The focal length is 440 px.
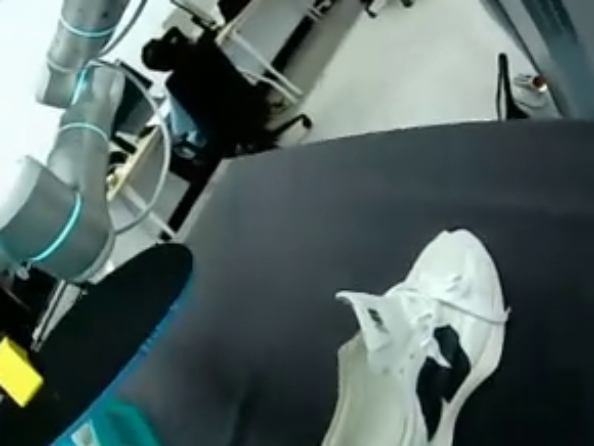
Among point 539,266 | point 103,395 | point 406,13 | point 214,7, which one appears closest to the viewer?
point 103,395

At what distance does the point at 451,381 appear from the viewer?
33.8 cm

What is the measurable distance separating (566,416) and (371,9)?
11.821ft

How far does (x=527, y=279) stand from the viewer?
0.391m

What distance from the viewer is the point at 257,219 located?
86.9 cm

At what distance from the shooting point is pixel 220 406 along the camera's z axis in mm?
607

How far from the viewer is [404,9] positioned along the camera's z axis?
2.846 metres

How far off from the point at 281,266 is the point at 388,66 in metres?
2.152

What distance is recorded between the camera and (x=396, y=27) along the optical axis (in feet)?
9.000

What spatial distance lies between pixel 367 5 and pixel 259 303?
3288 mm

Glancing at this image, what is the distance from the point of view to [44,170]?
1.325ft

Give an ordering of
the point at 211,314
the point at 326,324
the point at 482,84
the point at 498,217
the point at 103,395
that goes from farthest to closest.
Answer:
the point at 482,84
the point at 211,314
the point at 326,324
the point at 498,217
the point at 103,395

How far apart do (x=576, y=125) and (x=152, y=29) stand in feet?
11.404

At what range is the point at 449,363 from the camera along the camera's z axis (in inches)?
13.46

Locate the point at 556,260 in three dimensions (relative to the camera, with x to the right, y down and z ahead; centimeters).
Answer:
(26.0, 2.4, 37.7)

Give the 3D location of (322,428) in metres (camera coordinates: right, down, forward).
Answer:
(0.033, 0.234, 0.457)

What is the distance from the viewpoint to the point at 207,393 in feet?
2.126

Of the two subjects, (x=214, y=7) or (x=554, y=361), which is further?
(x=214, y=7)

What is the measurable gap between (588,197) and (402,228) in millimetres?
249

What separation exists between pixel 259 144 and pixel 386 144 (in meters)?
2.169

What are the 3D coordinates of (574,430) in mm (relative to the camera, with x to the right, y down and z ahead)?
(237, 154, 274)

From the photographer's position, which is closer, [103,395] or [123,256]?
[103,395]

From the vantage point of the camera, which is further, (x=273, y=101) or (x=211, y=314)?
(x=273, y=101)
